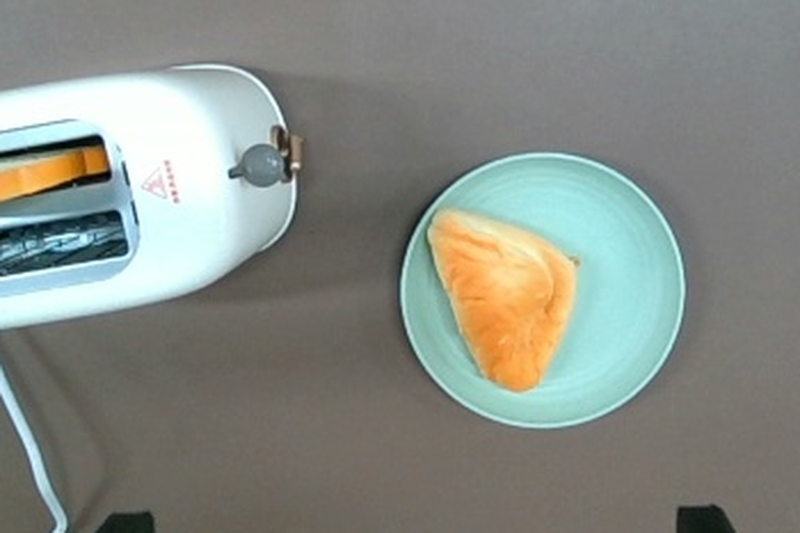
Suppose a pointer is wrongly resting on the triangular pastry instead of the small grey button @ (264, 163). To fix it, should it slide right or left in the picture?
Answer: left
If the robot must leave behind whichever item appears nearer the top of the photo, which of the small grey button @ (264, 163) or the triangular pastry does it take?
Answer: the triangular pastry
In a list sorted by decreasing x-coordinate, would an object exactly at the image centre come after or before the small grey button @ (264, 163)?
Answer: before
